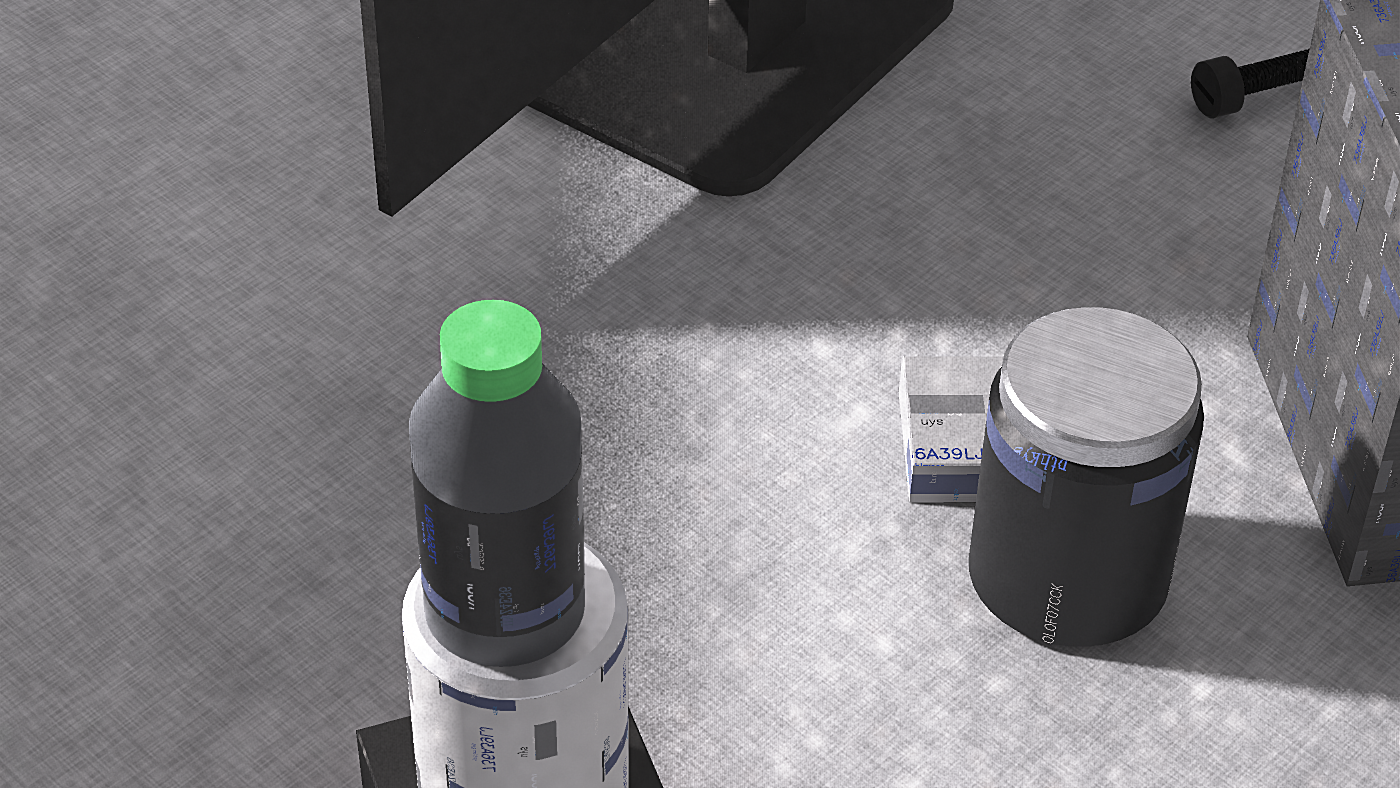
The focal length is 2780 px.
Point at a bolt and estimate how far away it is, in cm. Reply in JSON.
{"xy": [1233, 82], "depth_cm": 143.9}
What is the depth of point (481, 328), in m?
0.825
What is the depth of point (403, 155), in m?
1.270
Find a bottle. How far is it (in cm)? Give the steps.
Position in the image: (498, 492)
Edges: (413, 485), (582, 480)
Size in the image = √((582 - 413)² + (485 - 480)²) = 169 px
True size ≈ 5.2 cm
Depth = focal length · true size / size in the image = 2780 · 5.2 / 169 = 85.5 cm
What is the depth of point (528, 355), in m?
0.818
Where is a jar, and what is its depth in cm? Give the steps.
Position in the image: (1085, 476)
Edges: (1065, 645), (1109, 309)
Size in the image = √((1109 - 1065)² + (645 - 309)²) = 339 px
True size ≈ 14.7 cm
Depth = focal length · true size / size in the image = 2780 · 14.7 / 339 = 120.5 cm
